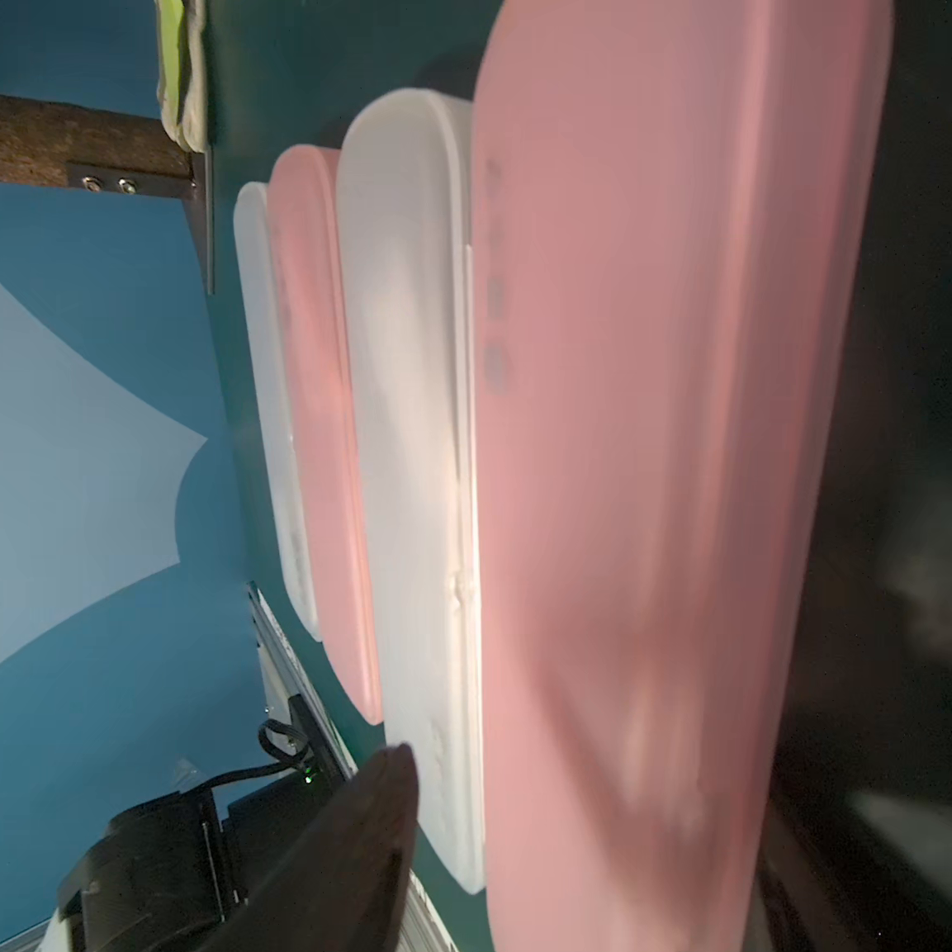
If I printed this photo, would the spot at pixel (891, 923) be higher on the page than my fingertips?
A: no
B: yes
A

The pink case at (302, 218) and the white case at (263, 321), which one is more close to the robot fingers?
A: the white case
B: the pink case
B

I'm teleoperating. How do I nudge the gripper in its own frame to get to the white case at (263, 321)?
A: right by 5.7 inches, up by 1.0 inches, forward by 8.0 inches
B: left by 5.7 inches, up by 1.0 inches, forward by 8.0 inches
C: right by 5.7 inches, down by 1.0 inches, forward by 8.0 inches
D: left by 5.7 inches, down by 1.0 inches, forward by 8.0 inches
B

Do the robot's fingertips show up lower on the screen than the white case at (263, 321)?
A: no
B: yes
B

